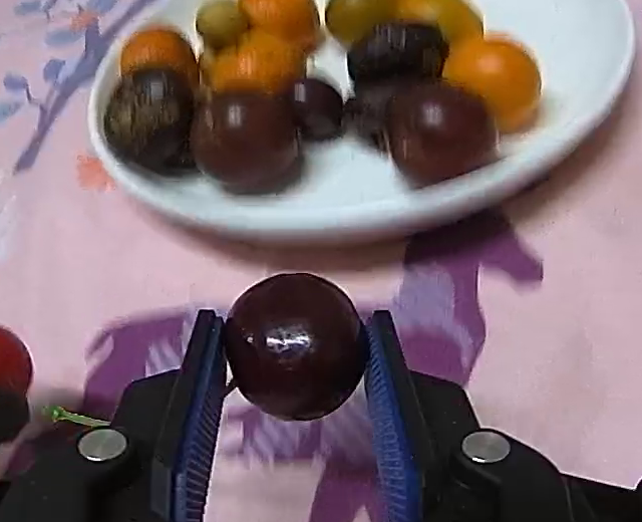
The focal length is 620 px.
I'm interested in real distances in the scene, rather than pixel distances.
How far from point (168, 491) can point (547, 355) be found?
5.33 inches

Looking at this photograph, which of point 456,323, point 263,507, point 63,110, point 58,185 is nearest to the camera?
point 263,507

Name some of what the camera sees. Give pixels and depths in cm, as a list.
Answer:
- dark purple plum (295, 346): 11.5 cm

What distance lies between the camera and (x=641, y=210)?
20.0 centimetres

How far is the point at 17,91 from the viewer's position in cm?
37.3

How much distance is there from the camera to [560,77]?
0.820 ft

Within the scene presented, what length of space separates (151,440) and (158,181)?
0.600 ft

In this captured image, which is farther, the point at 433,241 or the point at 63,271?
the point at 63,271

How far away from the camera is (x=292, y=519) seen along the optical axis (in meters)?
0.167

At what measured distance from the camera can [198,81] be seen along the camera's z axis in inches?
10.90

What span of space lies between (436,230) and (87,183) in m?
0.171

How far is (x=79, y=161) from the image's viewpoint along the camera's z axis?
300 millimetres

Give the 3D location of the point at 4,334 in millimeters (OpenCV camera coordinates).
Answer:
(-90, 24, 161)

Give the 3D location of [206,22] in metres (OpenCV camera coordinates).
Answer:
(-0.054, -0.111, 0.271)

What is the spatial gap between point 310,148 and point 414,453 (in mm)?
189

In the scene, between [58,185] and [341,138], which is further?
[58,185]

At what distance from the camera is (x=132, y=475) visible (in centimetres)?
7.9

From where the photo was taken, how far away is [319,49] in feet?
1.011
